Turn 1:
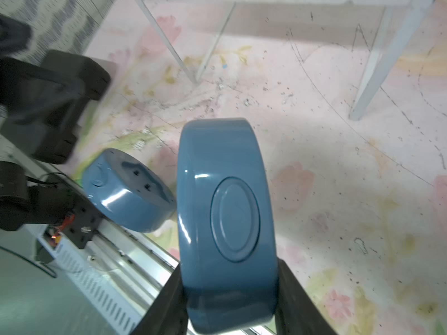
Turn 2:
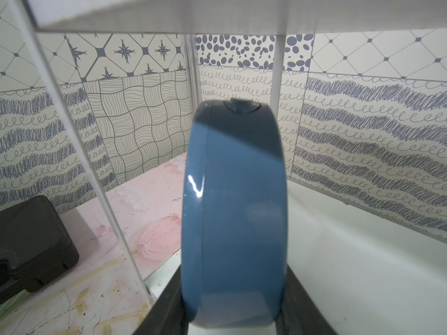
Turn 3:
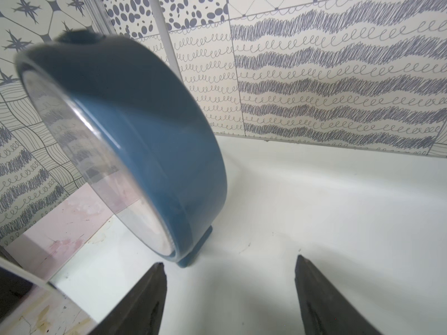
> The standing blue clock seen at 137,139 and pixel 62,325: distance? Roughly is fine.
About 36 centimeters
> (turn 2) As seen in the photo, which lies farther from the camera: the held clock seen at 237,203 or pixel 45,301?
Pixel 45,301
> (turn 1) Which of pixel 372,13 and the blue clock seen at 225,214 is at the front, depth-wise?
The blue clock seen at 225,214
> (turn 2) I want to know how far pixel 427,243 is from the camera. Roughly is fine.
About 35 centimeters
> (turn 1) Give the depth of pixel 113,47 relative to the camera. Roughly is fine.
About 50 centimeters
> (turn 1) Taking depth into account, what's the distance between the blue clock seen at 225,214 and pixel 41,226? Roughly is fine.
About 49 centimeters
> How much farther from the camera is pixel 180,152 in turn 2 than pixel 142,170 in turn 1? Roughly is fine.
43 centimeters
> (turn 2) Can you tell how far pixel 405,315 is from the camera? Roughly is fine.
About 13 centimeters
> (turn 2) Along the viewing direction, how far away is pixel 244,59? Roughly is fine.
About 52 centimeters
